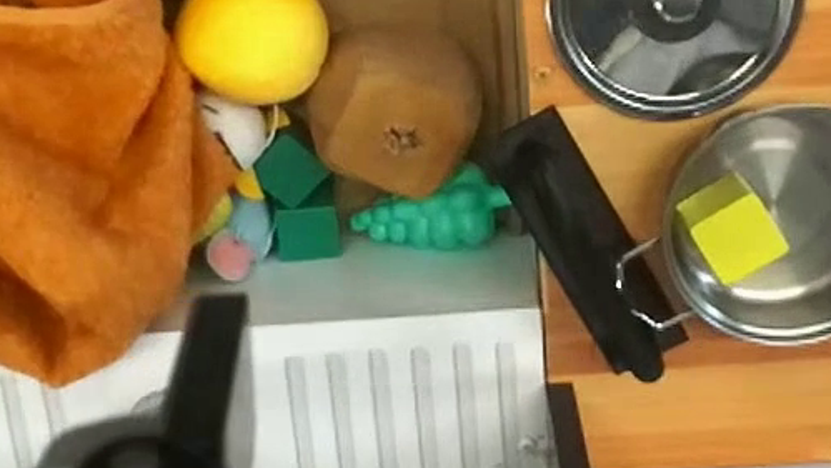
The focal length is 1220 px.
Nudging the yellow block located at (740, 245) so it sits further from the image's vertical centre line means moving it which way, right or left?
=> right
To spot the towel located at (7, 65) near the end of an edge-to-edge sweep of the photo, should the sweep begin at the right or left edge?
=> right
